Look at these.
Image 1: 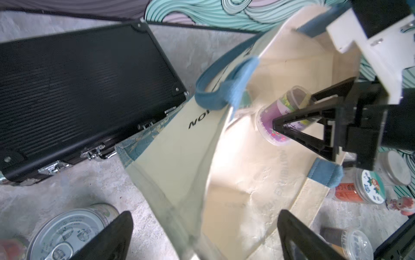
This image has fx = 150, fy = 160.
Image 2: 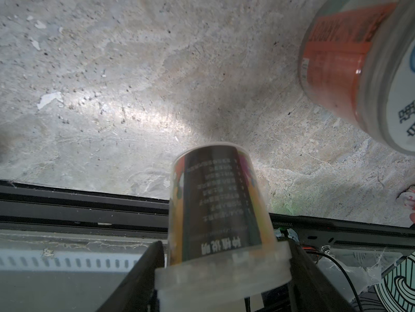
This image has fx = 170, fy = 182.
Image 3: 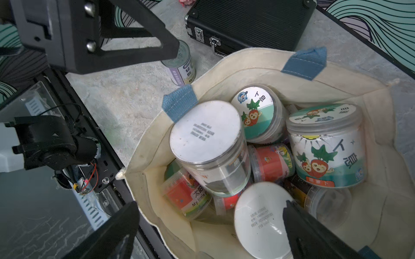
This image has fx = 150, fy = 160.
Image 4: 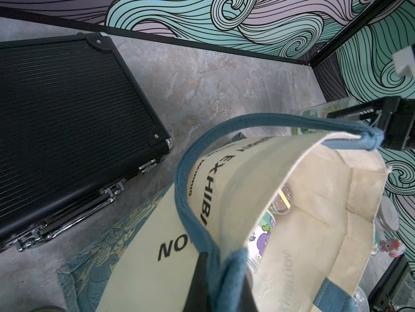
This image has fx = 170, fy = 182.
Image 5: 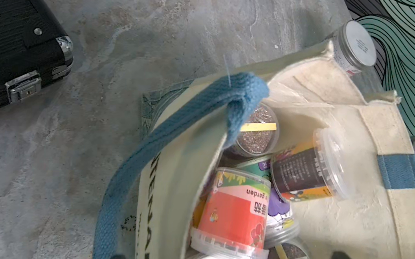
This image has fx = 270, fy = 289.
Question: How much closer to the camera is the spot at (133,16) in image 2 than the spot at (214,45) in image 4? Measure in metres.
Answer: 0.369 metres

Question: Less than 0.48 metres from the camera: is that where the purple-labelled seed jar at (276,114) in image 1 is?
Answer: yes

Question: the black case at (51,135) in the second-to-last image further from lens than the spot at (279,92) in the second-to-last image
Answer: no

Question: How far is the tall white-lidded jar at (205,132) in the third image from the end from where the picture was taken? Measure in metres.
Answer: 0.159 metres

